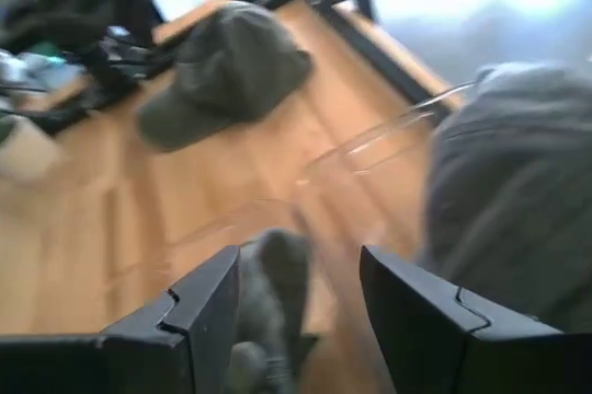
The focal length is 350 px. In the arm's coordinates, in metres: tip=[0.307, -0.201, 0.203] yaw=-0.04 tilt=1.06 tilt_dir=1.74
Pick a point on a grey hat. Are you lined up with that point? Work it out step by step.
Grey hat: pixel (242, 66)
Spot straight below the gripper: (383, 384)
Gap right in the image ≈ -0.098 m
Gap up in the image ≈ 0.353 m
Image right, in the arm's axes = (cos(yaw), sin(yaw)) = (cos(-0.04), sin(-0.04)) = (0.999, -0.040)
Image up, in the arm's axes = (-sin(yaw), cos(yaw)) = (0.040, 0.999)
Move = gap right × image right + gap up × image up = -0.098 × (0.999, -0.040) + 0.353 × (0.040, 0.999) = (-0.084, 0.357) m
Goal = tip + move = (0.307, -0.201) + (-0.084, 0.357) = (0.223, 0.156) m
Distance to move = √((-0.084)² + 0.357²) = 0.367 m
Lined up (within 0.02 m)? 0.367 ≥ 0.02, so no
